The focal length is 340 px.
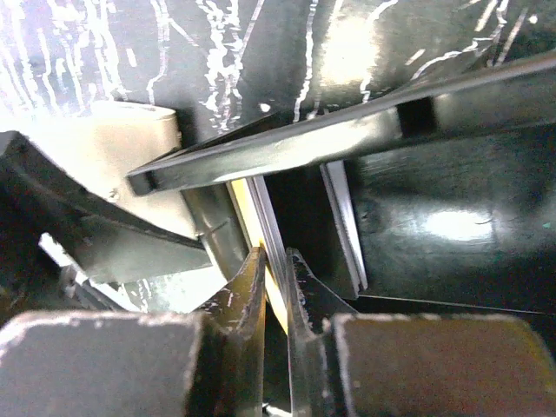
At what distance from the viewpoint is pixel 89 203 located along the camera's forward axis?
0.557 feet

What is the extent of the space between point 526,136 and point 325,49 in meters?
0.084

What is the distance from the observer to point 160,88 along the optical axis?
0.685 feet

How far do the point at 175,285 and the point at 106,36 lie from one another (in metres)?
0.209

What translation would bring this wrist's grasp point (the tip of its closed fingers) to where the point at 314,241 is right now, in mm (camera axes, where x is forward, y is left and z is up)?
(1, -17, 6)

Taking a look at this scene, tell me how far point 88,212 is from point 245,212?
0.086m

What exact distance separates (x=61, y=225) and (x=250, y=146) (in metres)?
0.132

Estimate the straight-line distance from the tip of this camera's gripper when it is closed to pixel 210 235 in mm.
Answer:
40

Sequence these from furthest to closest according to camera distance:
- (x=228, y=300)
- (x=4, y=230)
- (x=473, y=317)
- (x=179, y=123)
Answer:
(x=179, y=123), (x=4, y=230), (x=228, y=300), (x=473, y=317)

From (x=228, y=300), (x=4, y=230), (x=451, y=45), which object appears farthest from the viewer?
(x=4, y=230)

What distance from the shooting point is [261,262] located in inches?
5.01

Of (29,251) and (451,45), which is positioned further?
(29,251)

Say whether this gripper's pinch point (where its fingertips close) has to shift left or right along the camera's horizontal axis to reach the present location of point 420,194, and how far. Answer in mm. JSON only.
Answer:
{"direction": "right", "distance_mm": 62}

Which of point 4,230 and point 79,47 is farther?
point 79,47

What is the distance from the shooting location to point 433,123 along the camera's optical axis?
0.064m

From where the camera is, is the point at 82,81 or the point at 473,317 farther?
the point at 82,81

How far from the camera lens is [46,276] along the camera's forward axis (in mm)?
172

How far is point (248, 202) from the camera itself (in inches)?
5.14

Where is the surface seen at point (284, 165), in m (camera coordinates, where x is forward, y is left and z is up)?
(0.086, -0.001, 0.012)

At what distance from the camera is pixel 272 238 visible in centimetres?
13.6

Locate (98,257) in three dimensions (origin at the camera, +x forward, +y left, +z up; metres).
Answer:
(0.187, 0.101, -0.025)

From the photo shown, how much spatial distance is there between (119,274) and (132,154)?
0.073 metres

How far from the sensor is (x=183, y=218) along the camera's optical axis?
0.236m

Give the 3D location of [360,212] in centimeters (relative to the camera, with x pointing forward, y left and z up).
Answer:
(16.8, -3.9, 0.0)

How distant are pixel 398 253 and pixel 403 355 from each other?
0.142m

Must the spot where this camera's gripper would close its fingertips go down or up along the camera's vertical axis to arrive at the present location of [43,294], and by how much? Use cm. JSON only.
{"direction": "down", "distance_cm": 2.0}

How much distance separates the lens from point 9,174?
0.144 meters
